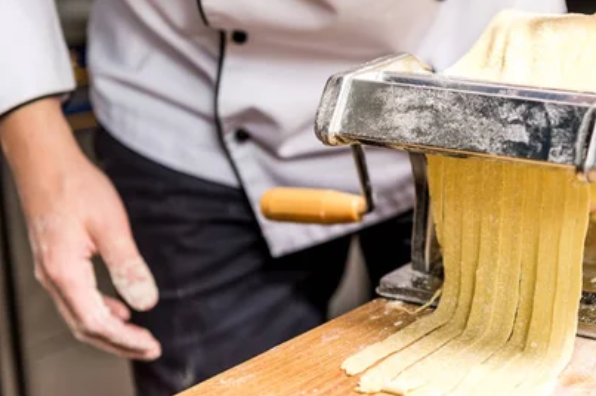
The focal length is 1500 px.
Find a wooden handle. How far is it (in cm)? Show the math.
Position in the image: (312, 206)
Endpoints: (259, 203), (366, 209)
Span in pixels = sqrt((366 - 259)**2 + (209 - 203)**2) = 107 px
Real span ~ 6.1 cm
Depth = focal length * real span / span in pixels = 1500 * 6.1 / 107 = 85.5 cm
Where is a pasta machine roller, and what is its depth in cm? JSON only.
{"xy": [565, 142], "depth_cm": 71.8}
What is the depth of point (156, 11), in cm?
102.3
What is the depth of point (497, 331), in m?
0.807
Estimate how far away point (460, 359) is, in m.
0.783
